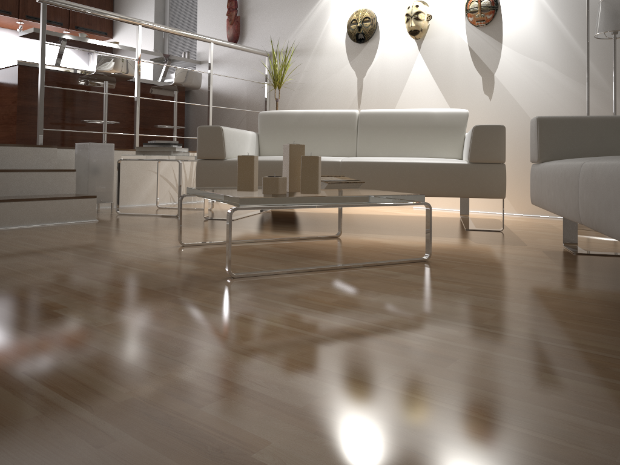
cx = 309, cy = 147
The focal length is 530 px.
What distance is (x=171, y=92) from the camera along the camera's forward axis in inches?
227

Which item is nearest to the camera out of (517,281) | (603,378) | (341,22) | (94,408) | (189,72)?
(94,408)

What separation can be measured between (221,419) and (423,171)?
7.45 feet

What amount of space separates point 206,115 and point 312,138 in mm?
2685

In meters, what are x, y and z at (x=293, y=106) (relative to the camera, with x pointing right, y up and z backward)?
(-0.16, 0.40, -5.24)

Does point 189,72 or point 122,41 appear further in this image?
point 122,41

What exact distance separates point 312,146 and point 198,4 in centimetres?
332

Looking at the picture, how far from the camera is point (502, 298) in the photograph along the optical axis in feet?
4.73

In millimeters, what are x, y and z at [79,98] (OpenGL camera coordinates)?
(-2252, 481, -5170)

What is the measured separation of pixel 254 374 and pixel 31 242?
1786 mm

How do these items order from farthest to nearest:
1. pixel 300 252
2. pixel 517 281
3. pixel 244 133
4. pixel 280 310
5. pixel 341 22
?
pixel 341 22, pixel 244 133, pixel 300 252, pixel 517 281, pixel 280 310

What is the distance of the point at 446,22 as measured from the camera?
13.9ft

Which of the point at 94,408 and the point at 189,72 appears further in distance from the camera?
the point at 189,72

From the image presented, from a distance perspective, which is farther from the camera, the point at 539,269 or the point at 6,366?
the point at 539,269

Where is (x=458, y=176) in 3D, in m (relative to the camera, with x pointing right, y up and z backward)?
(0.79, -0.15, -2.83)

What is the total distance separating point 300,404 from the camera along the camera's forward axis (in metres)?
0.79

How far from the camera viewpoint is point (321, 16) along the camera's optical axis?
16.6ft

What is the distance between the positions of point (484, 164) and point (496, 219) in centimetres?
90

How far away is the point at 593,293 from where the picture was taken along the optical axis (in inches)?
59.4

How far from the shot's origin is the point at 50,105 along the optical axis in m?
4.95

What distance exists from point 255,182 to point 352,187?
1.56 feet

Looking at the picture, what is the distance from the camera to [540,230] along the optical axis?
2956 mm

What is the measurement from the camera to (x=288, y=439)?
2.27 feet
